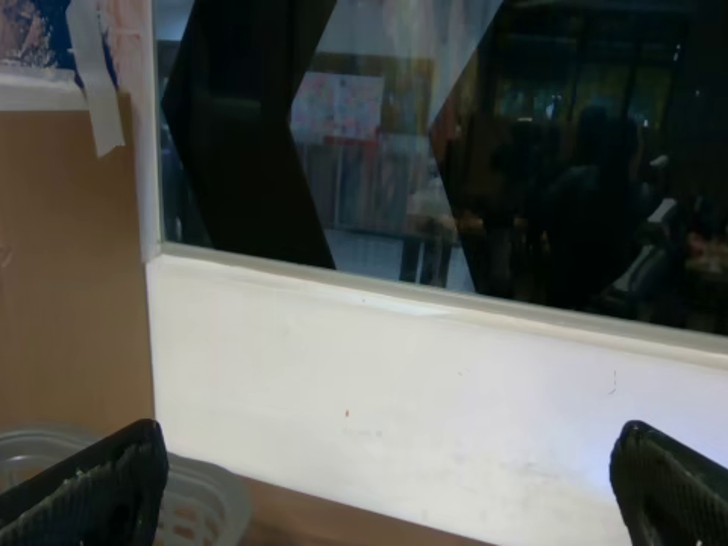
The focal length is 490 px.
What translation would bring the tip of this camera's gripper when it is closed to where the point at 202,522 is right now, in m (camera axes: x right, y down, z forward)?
(-0.154, 0.199, 0.368)

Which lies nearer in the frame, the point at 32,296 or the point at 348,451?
the point at 32,296

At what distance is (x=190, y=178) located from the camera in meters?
0.778

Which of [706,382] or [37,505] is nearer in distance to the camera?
[37,505]

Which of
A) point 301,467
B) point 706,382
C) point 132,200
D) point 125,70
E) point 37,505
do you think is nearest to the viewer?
point 37,505

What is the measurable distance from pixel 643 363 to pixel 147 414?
2.542ft

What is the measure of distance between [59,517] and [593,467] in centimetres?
74.2

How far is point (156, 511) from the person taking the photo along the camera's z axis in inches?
3.72

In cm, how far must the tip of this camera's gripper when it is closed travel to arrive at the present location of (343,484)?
77.1

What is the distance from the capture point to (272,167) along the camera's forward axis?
2.405 feet

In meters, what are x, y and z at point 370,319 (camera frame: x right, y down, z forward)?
(0.011, 0.067, 0.710)

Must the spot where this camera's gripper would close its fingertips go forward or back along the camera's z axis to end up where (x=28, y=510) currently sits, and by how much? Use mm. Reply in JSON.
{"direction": "back", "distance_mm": 32}

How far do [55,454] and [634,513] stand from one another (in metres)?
0.561

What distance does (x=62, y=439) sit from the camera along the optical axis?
498 millimetres

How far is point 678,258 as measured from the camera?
1.963 ft

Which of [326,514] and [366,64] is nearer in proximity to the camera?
[366,64]

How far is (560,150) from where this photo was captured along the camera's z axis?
60.9cm

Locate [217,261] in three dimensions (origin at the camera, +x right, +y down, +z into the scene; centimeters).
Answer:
(-22.9, -1.8, 78.5)

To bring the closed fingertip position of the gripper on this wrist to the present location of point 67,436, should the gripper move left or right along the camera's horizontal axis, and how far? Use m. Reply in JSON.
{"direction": "left", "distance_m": 0.299}

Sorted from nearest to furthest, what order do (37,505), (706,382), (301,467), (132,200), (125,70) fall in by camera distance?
(37,505) → (706,382) → (125,70) → (132,200) → (301,467)

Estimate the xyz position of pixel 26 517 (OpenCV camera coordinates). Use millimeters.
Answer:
(-42, 30, 62)

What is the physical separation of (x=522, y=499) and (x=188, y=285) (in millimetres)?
603

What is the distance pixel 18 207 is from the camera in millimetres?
573

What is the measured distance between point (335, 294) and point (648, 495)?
0.643m

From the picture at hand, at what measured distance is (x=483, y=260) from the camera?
2.212 feet

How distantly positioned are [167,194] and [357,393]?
43.2 centimetres

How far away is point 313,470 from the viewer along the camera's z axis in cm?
81.1
